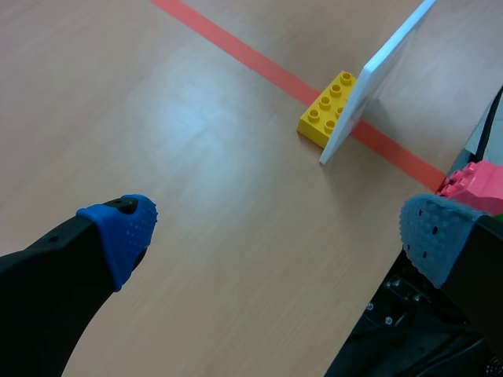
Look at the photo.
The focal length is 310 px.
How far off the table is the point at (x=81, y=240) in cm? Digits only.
15.5
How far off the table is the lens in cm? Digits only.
23.3
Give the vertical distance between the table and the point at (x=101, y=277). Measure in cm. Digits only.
14.3
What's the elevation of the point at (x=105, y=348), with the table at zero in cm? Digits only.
0.0
